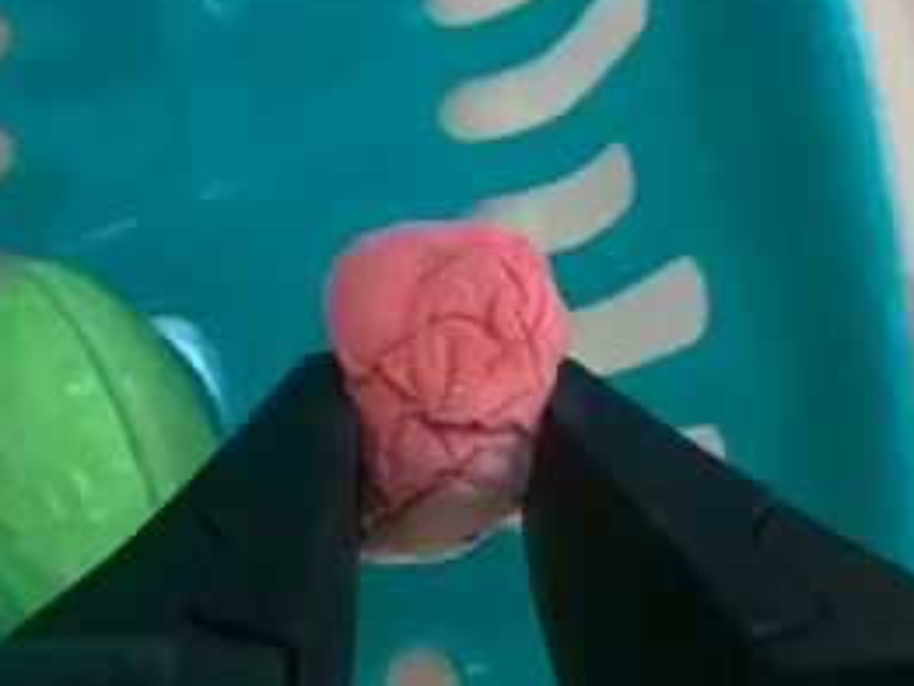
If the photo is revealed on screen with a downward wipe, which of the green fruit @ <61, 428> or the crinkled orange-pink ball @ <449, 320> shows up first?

the crinkled orange-pink ball

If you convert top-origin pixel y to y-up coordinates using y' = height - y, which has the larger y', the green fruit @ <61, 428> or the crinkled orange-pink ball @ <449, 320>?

the crinkled orange-pink ball

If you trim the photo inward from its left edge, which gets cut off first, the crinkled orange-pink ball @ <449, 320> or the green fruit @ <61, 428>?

the green fruit

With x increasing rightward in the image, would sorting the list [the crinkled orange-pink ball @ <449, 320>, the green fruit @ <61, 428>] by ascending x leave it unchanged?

no

